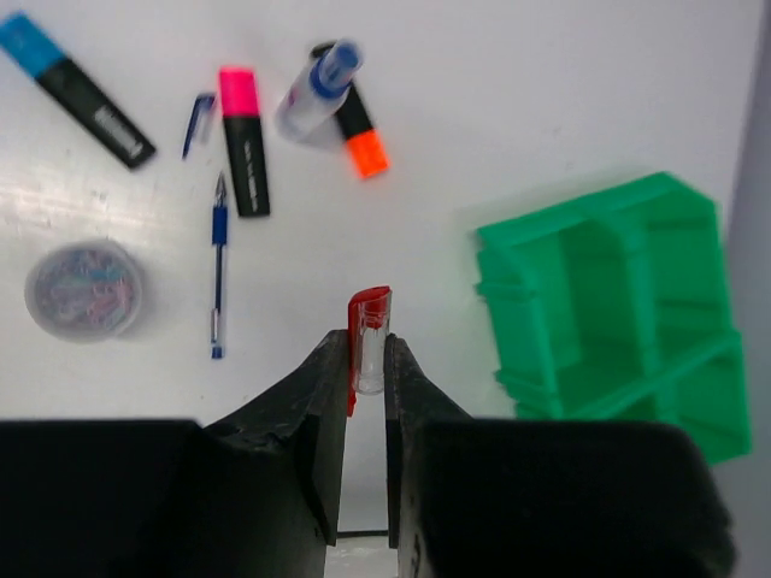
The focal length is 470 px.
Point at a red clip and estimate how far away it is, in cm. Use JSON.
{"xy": [369, 328], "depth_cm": 14.4}
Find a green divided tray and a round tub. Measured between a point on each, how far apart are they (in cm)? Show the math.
Green divided tray: at (590, 224), depth ~ 43.1 cm
Round tub: at (86, 289), depth ~ 28.5 cm
Difference across the image ~ 37.5 cm
Depth difference = 43.1 - 28.5 = 14.6 cm
Total distance = sqrt(difference across the image**2 + depth difference**2) = sqrt(37.5**2 + 14.6**2) = 40.2 cm
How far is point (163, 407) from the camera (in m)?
0.342
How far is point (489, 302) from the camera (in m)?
0.437
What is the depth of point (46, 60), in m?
0.287
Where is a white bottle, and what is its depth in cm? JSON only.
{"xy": [316, 92], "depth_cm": 28.0}
